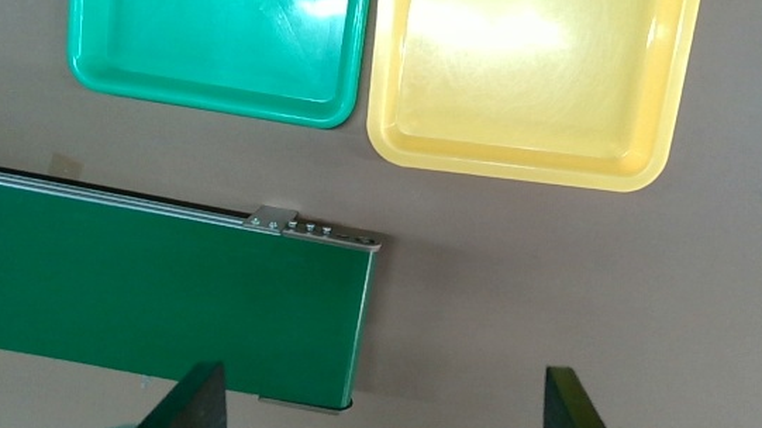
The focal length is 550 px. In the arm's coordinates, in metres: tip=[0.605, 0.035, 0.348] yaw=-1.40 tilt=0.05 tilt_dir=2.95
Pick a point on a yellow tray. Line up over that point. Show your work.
Yellow tray: pixel (535, 9)
Where the gripper would land: (417, 183)
Offset right in the picture ≈ 0.106 m
Offset up in the picture ≈ 0.155 m
Picture right, in the arm's axes = (cos(yaw), sin(yaw)) = (cos(-1.40), sin(-1.40)) = (0.170, -0.985)
Picture up, in the arm's axes = (-sin(yaw), cos(yaw)) = (0.985, 0.170)
Move = offset right · picture right + offset up · picture up = 0.106 · (0.170, -0.985) + 0.155 · (0.985, 0.170) = (0.171, -0.078) m
Target = tip + move = (0.605, 0.035) + (0.171, -0.078) = (0.776, -0.043) m
Distance to move = √(0.171² + (-0.078)²) = 0.188 m
Lined up to begin with (within 0.02 m)? 0.188 ≥ 0.02, so no
